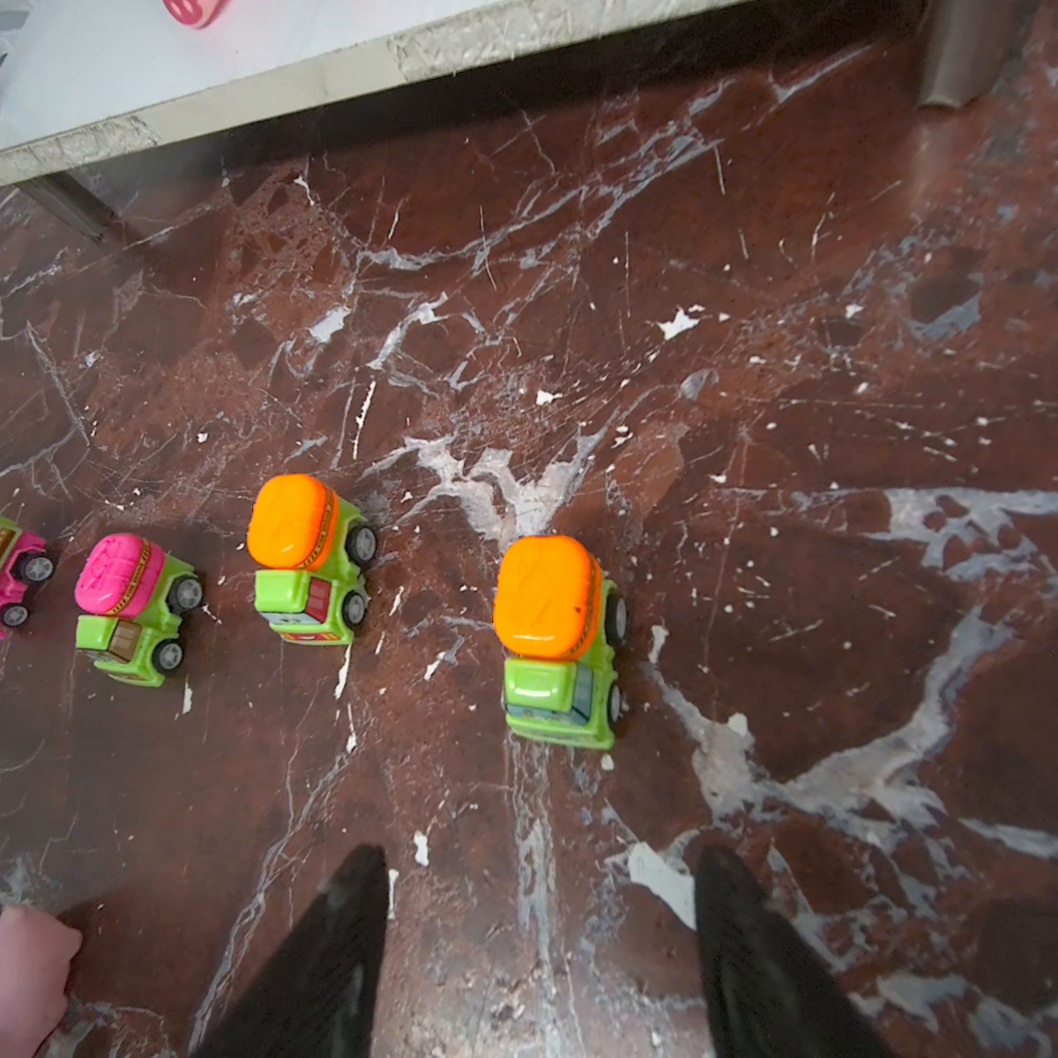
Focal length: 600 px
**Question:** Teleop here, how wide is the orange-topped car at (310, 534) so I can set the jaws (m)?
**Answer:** 0.037 m

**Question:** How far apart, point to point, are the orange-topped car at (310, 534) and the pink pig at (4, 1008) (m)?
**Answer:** 0.176 m

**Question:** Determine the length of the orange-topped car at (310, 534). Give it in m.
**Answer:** 0.052 m

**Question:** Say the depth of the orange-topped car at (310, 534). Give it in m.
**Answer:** 0.191 m

